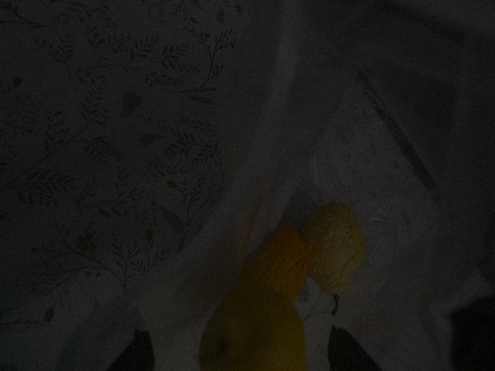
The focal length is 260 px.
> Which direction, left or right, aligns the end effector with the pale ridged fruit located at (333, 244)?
Right.
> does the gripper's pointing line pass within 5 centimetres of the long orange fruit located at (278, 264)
No.
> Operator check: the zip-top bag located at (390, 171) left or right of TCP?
Right.
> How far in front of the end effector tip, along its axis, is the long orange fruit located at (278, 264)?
11.6 centimetres.
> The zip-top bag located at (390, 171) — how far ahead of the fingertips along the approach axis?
33.0 centimetres.
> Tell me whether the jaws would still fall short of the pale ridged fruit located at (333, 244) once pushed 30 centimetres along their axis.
No.
